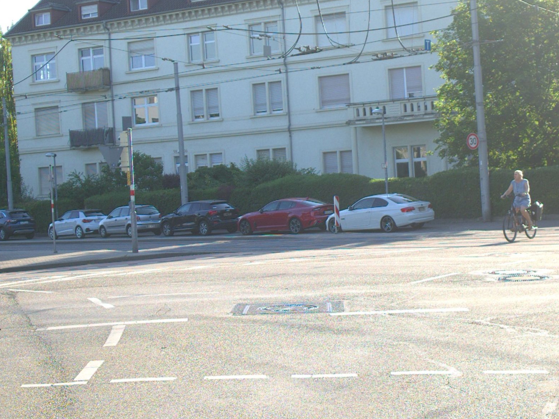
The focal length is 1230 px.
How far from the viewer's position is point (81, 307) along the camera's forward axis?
598 inches

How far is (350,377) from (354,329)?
2725 mm

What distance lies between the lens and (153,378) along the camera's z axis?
952cm

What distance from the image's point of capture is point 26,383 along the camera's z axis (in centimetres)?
971

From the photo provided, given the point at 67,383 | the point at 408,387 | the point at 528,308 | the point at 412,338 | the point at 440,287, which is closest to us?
the point at 408,387

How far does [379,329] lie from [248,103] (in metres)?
61.8

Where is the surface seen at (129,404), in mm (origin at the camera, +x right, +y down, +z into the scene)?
(-1050, 1349, 8550)

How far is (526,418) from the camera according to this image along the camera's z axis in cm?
781

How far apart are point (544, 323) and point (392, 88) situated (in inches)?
2253

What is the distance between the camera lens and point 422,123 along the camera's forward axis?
67.9 m

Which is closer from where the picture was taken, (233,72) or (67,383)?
(67,383)

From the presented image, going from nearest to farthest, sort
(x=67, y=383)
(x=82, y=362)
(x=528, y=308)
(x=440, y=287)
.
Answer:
1. (x=67, y=383)
2. (x=82, y=362)
3. (x=528, y=308)
4. (x=440, y=287)

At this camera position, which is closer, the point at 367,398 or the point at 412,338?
the point at 367,398

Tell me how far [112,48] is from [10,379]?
230 ft

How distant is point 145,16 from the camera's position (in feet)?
251

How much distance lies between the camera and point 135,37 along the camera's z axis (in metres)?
77.4

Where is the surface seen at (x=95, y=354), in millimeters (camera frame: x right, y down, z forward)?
(-1646, 1289, 10930)

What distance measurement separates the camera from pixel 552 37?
4815 cm

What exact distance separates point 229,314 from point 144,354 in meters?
3.04

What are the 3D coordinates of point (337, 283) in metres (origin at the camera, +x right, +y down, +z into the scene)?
(0.83, 1.04, 17.40)

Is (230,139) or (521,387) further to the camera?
(230,139)

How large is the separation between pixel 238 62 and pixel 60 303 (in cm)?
5870

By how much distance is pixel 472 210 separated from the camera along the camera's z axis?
46339 mm
